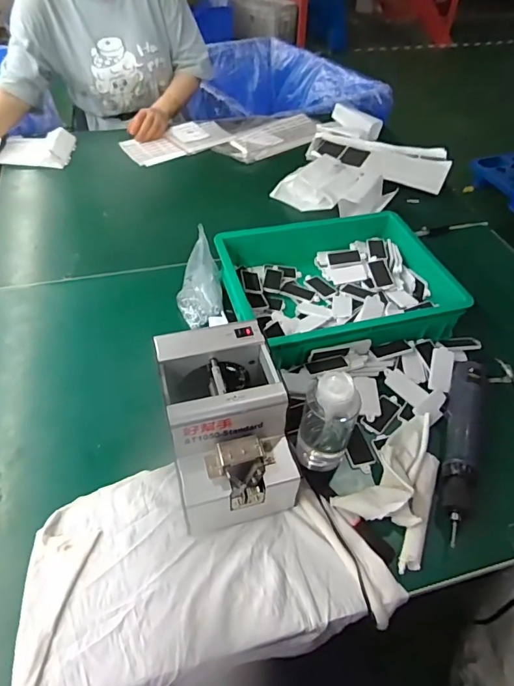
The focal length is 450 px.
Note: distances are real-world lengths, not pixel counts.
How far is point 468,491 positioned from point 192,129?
3.400ft

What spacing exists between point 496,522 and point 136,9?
51.62 inches

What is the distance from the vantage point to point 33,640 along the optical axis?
0.426 meters

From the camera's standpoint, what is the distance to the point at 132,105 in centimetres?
121.1

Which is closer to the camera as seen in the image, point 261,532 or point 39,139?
point 261,532

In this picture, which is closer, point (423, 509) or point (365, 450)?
point (423, 509)

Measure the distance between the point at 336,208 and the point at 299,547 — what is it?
662mm

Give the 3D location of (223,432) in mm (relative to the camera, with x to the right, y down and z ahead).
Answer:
(-35, 93, 467)

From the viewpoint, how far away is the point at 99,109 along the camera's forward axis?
48.53 inches

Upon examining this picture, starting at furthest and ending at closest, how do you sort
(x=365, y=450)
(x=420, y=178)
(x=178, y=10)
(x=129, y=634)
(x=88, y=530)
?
(x=178, y=10), (x=420, y=178), (x=365, y=450), (x=88, y=530), (x=129, y=634)

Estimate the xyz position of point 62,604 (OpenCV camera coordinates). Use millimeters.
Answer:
(-195, 262, 451)

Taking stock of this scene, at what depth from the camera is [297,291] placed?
2.517ft

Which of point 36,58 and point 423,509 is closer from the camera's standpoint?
point 423,509

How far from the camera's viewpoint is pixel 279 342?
61.4 cm

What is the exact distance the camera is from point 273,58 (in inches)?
67.65

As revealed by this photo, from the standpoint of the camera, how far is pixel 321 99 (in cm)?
158.3

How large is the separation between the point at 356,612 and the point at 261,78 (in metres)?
1.815

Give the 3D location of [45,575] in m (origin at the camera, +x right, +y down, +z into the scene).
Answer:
(-0.220, 0.241, 0.467)

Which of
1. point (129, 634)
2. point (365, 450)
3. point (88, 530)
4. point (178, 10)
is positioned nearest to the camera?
point (129, 634)

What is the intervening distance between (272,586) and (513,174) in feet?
7.387

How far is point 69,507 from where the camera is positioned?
20.18 inches

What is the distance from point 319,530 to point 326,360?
0.233 metres

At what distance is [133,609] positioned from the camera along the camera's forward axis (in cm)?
45.3
